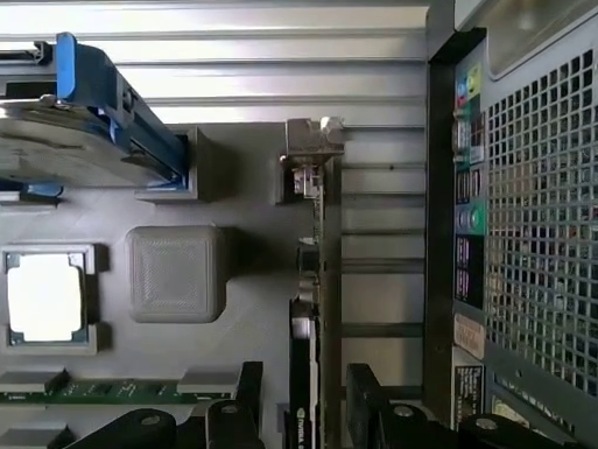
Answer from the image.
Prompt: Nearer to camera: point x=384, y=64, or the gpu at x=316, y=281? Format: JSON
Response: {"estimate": "gpu at x=316, y=281"}

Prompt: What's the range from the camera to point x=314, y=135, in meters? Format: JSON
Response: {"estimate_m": 0.154}

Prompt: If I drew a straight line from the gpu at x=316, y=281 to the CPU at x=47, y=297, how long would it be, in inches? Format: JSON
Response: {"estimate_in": 6.4}

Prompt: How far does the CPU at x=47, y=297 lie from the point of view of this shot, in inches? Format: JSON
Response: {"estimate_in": 10.0}

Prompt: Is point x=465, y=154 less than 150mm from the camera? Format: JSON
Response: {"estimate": false}

